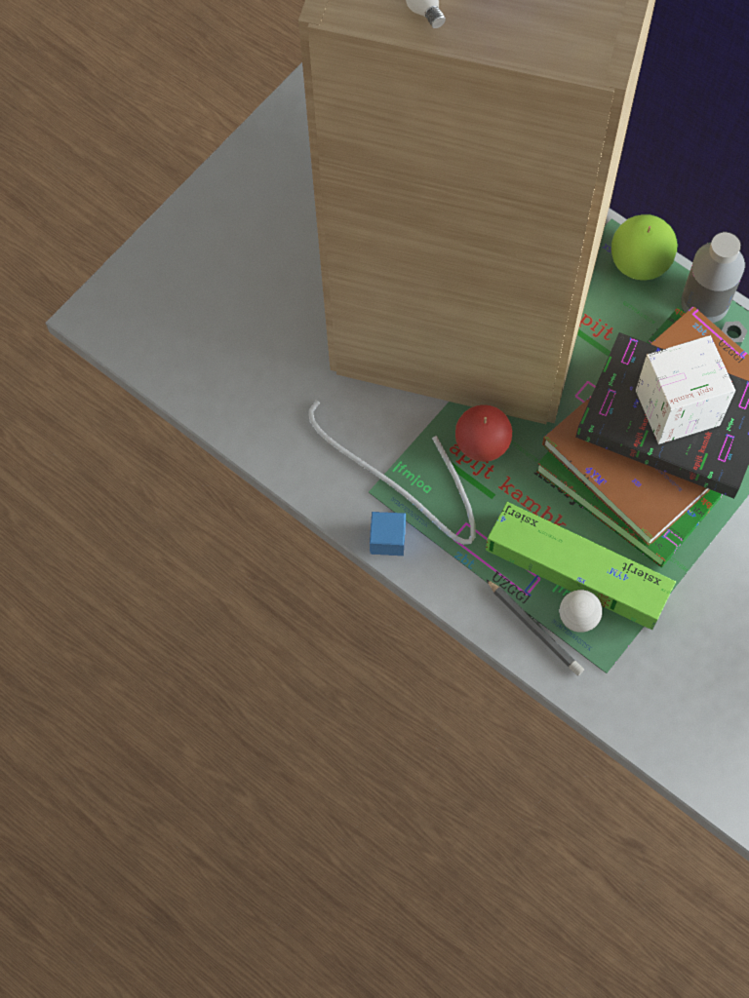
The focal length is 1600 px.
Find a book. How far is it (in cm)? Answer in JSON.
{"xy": [637, 441], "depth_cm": 164.8}
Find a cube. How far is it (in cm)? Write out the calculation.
Pixel: (387, 533)
Endpoints: (386, 555), (388, 513)
Span in pixels = sqrt((388 - 386)**2 + (555 - 513)**2) = 42 px
Real span ~ 4.4 cm
Depth = focal length * real span / span in pixels = 1600 * 4.4 / 42 = 167.6 cm
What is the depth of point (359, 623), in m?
2.643
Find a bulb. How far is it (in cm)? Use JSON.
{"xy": [427, 11], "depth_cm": 119.3}
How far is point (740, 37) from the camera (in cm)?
184.2
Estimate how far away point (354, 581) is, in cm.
267.0
